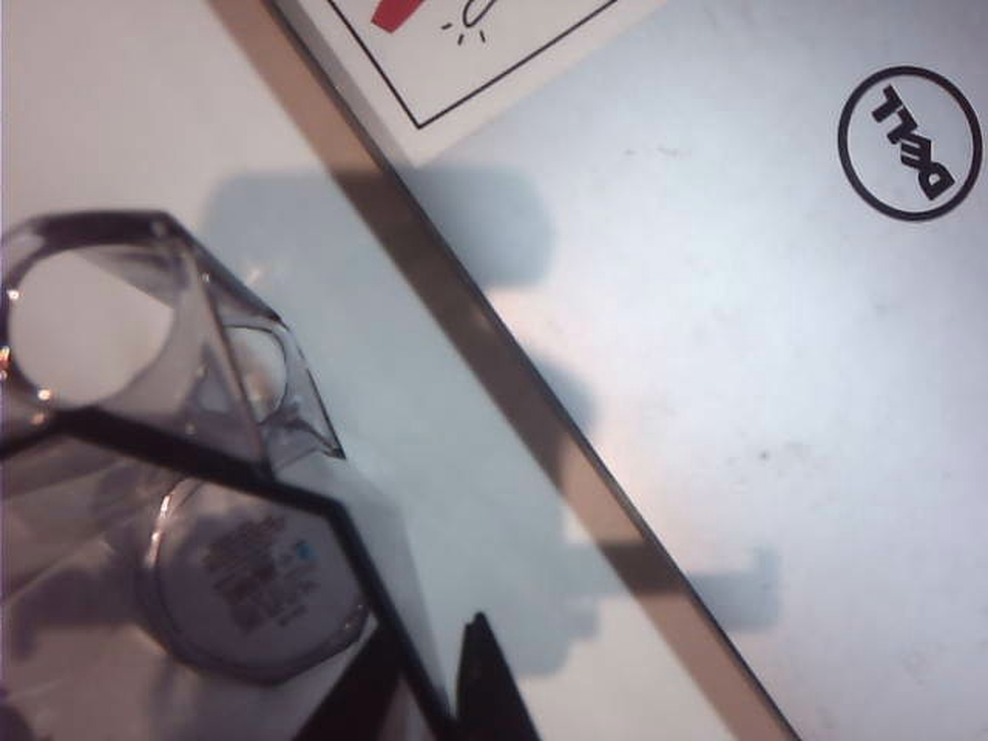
Measured at the fingertips, my distance to the round logo is 0.17 m.
